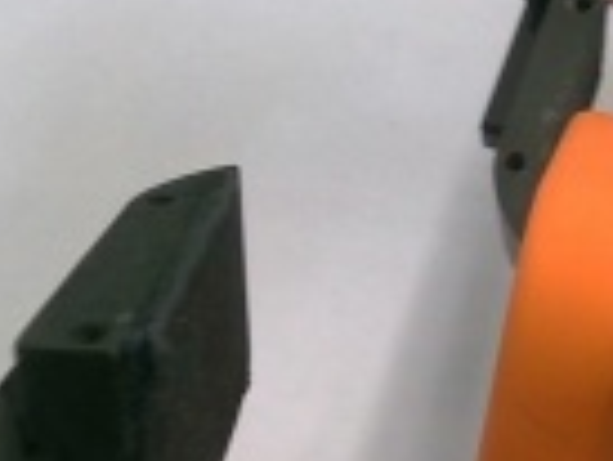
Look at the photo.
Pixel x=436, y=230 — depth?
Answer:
I'd say 33.1cm.
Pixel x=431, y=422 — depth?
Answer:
I'd say 28.0cm.
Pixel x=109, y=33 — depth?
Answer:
I'd say 34.3cm.
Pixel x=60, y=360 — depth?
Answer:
I'd say 7.5cm.
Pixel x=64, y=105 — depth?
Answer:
I'd say 31.5cm.
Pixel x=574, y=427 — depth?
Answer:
I'd say 8.3cm.
